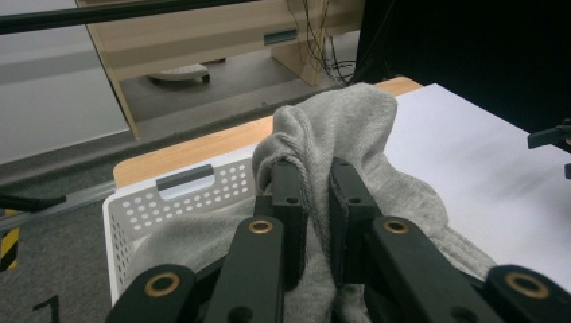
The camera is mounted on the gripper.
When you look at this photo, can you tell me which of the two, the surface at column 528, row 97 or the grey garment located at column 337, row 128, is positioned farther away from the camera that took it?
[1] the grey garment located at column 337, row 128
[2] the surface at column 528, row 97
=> 2
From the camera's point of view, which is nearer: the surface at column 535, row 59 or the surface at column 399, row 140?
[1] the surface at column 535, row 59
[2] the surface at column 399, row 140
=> 2
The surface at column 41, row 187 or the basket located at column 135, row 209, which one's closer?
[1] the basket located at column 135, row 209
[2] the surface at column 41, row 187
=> 1
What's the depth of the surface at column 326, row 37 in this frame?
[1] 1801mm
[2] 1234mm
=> 1
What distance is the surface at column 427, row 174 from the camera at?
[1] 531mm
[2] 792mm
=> 1
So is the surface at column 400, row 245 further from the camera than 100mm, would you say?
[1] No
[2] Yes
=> 1
